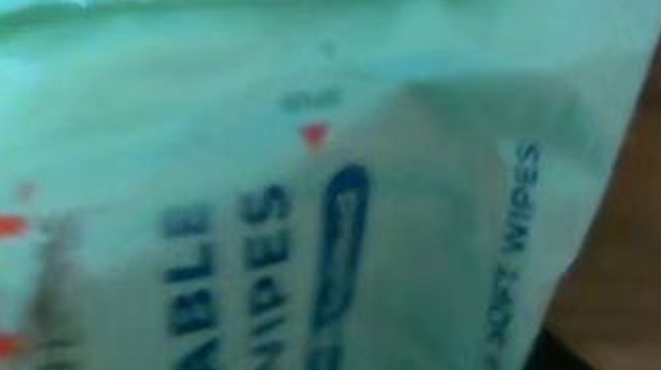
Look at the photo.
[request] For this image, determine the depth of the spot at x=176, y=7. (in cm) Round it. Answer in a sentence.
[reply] That's 7 centimeters.
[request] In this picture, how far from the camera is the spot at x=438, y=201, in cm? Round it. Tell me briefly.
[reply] 8 centimeters or so.
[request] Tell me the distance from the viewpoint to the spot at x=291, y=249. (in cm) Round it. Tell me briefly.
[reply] Close to 7 centimeters.
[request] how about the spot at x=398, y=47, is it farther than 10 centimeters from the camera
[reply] No
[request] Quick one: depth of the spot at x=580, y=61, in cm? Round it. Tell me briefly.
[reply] Looks like 8 centimeters.
